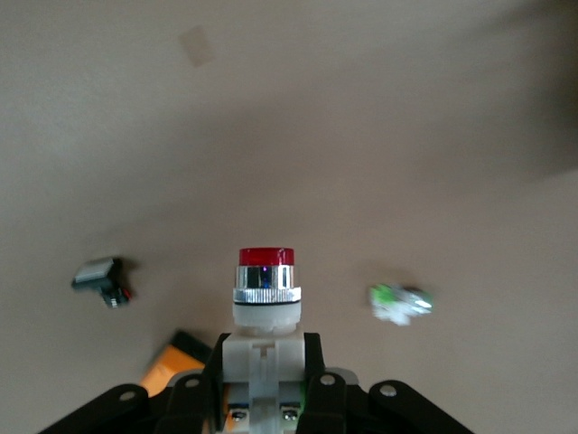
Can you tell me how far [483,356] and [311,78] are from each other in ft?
1.399

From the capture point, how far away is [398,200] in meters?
0.374

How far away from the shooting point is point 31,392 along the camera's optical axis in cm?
53.6

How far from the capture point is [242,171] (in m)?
0.365

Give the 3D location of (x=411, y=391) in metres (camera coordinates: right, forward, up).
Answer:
(0.038, 0.109, -0.054)

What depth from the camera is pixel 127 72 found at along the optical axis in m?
0.325

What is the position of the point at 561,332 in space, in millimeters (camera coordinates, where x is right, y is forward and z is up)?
(348, 448, -144)

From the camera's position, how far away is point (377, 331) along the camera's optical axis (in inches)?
18.04

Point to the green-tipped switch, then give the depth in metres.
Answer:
(401, 303), 0.394 metres

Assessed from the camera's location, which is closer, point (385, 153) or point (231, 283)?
point (385, 153)

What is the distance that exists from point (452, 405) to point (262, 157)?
1.525 ft

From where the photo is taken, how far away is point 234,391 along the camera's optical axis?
0.437ft

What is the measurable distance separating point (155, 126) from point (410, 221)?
0.934ft

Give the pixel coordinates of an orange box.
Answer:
[171, 367]

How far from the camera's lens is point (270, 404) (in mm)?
130

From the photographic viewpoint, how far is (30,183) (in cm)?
38.0

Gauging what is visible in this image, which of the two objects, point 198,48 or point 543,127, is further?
point 543,127

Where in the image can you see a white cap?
[99, 278]

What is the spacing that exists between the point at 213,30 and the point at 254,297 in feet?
0.871

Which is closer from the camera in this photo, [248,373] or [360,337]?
[248,373]

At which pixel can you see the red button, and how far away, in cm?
[265,299], 14.0 cm
